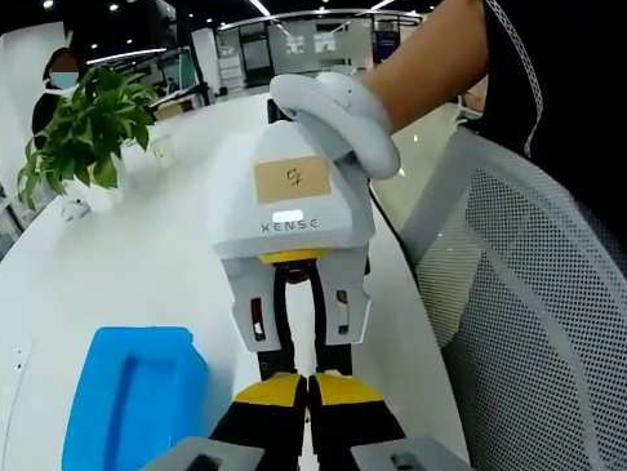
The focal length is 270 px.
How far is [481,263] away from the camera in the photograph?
9.88 inches

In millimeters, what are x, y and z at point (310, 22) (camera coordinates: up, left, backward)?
(4866, 26, -4811)

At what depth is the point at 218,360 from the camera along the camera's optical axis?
0.232 metres

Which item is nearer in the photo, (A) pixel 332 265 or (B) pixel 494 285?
(A) pixel 332 265

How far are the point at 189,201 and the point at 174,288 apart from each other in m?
0.230

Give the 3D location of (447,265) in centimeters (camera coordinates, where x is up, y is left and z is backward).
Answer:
(-3.4, -16.2, -30.0)

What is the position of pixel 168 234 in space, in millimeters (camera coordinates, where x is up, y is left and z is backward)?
(5, 242, -410)

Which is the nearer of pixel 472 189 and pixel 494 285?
pixel 494 285

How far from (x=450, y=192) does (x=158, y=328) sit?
334mm

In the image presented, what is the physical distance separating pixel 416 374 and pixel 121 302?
1.201 ft

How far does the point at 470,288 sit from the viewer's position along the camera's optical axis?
0.261 meters

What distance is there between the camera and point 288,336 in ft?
0.541

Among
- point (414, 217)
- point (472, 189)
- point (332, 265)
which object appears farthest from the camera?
point (414, 217)

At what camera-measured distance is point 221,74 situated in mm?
5403

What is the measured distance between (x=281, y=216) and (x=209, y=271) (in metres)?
0.262

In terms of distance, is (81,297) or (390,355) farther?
(81,297)

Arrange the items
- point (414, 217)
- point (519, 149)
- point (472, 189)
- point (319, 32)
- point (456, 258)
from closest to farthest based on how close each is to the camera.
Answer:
1. point (519, 149)
2. point (472, 189)
3. point (456, 258)
4. point (414, 217)
5. point (319, 32)

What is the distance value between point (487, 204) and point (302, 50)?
6.543m

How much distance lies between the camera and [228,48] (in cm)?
507.4

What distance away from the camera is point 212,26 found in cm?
465.0

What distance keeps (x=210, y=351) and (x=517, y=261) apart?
0.311m

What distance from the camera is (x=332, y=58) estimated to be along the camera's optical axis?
211.86 inches

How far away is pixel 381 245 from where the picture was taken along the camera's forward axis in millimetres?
338
